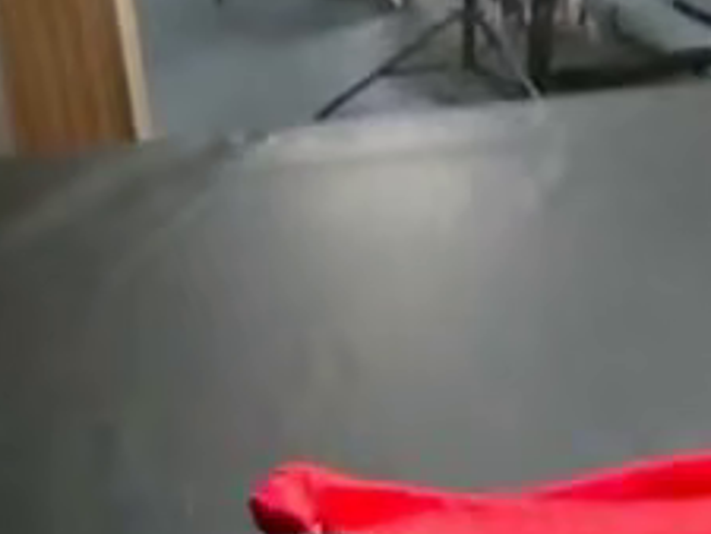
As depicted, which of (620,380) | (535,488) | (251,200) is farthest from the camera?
(251,200)

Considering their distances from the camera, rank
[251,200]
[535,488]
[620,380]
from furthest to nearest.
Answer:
[251,200]
[620,380]
[535,488]

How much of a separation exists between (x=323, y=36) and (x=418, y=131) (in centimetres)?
248.0

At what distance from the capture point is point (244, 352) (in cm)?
42.1

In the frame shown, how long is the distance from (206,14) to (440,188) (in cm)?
281.6

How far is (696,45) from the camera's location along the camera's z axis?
2833 millimetres

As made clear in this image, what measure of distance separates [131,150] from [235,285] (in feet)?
0.507

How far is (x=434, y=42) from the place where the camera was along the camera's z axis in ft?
9.360

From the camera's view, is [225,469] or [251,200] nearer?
[225,469]

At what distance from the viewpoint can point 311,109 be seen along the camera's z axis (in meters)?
2.583

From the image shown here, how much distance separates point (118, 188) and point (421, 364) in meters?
0.213

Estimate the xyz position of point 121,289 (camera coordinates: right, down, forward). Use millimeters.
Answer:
(-106, 10, 461)

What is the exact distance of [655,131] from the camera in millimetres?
585

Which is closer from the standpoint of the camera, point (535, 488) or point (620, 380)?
point (535, 488)

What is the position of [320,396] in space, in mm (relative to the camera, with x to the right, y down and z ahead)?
(-14, 50, 398)

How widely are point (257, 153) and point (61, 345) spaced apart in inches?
7.39

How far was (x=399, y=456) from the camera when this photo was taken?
370 mm

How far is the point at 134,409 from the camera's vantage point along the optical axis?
15.45 inches

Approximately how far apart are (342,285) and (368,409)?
0.084 meters

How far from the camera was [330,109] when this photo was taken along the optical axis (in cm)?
250.2

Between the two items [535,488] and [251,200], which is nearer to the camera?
[535,488]

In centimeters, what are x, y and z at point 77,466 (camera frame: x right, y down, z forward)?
(-10.1, 7.2, 36.5)

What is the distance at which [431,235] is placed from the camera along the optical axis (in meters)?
0.497
